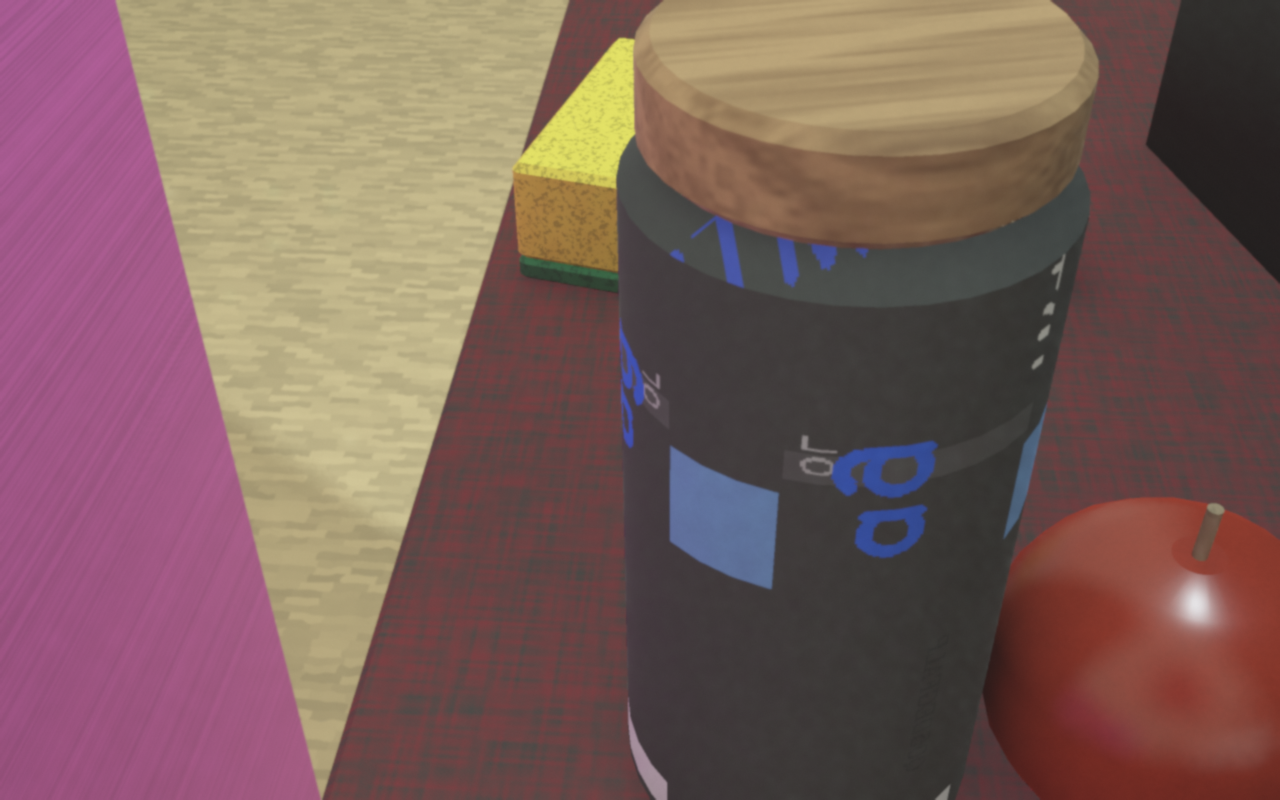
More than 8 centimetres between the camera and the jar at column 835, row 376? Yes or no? Yes
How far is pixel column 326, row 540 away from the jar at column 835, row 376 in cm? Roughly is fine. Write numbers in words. One hundred forty-three centimetres
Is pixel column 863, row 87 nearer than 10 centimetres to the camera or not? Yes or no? No
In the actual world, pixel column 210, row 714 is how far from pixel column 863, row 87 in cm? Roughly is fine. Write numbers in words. Sixty-six centimetres
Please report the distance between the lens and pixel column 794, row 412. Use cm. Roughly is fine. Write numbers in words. Seventeen centimetres
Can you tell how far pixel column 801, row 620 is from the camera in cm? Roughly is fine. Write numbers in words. Nineteen centimetres
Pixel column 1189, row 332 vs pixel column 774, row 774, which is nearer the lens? Pixel column 774, row 774
